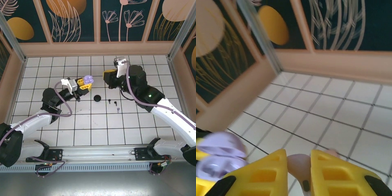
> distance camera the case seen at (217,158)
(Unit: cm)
~14.4 cm
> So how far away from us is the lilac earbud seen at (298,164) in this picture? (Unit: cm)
~9.1 cm
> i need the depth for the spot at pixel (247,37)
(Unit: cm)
~76.2 cm
